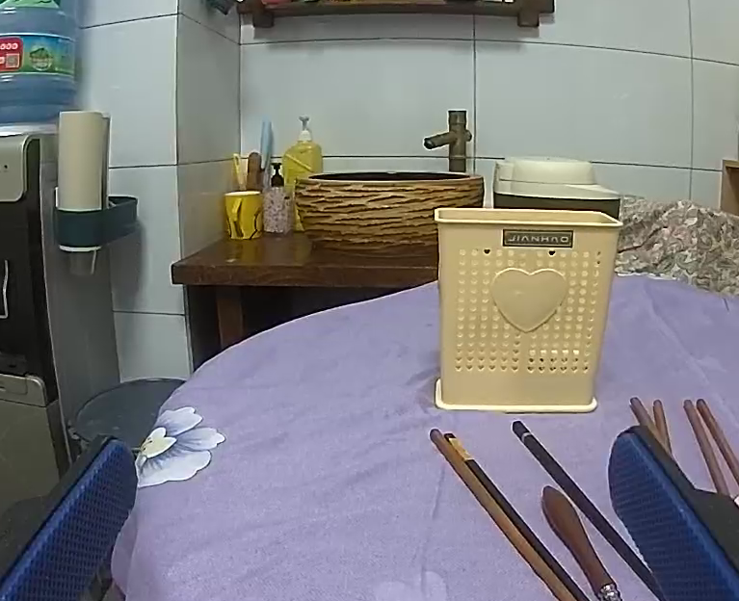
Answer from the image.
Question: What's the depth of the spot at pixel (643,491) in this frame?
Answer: 0.3 feet.

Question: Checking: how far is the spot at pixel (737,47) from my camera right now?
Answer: 4.1 feet.

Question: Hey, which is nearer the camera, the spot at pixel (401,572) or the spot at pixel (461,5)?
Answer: The spot at pixel (401,572).

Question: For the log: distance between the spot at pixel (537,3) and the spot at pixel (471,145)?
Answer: 1.3 feet.

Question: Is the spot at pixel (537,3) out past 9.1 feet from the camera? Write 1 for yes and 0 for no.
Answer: 0

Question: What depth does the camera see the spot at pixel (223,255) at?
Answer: 3.7 feet.

